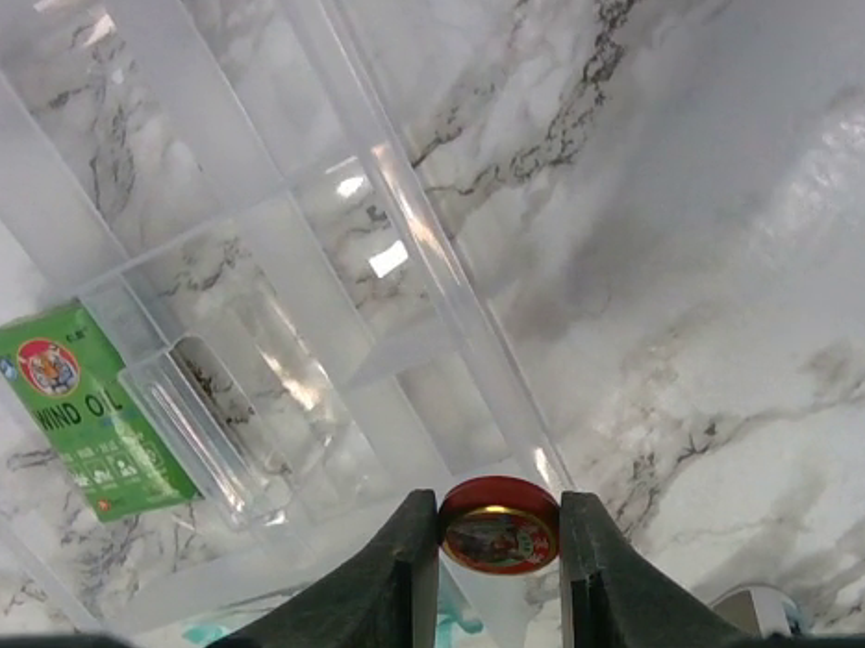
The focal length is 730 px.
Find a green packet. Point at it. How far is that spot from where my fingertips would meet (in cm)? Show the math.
Where the fingertips would meet: pixel (503, 504), depth: about 14.9 cm
Green packet: pixel (58, 360), depth: about 17.4 cm
Forward = object depth - fingertip depth = 17.4 - 14.9 = 2.5 cm
Right of the fingertips: about -10.9 cm
Down from the fingertips: about -3.1 cm
Straight-line distance = sqrt(forward^2 + right^2 + down^2) = sqrt(2.5^2 + (-10.9)^2 + (-3.1)^2) = 11.6 cm
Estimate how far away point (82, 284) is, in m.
0.19
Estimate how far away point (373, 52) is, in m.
0.16
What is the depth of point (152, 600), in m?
0.24
